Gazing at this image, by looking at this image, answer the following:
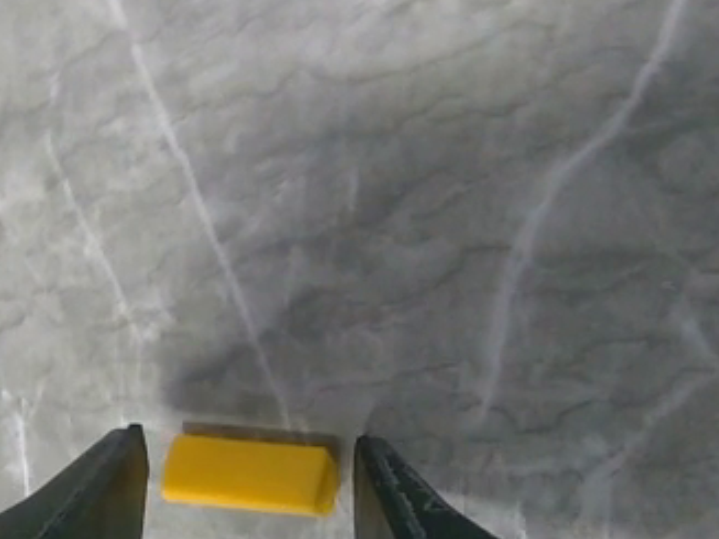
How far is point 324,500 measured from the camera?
149 millimetres

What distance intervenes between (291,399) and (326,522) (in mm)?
28

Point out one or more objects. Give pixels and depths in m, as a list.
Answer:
- yellow cap [249,474]: 0.149 m

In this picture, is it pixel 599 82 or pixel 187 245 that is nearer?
pixel 599 82

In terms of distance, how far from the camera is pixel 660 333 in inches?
5.05

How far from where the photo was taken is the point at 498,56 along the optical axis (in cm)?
11.9

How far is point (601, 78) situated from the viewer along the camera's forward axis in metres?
0.12

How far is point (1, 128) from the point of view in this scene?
0.470 ft

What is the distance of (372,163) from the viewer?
0.13 m

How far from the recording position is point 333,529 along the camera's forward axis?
16.0 cm

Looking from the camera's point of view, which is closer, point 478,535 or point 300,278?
point 478,535

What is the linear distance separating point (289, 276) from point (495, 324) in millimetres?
34

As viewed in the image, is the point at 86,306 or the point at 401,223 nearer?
the point at 401,223

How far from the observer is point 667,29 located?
0.11 meters

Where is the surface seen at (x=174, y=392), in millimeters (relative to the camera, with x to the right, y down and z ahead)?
(-34, 23, 157)

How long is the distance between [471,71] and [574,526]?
0.255ft

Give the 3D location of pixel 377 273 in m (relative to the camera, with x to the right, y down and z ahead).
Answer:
(0.003, 0.001, 0.136)

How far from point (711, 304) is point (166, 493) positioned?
0.10 m
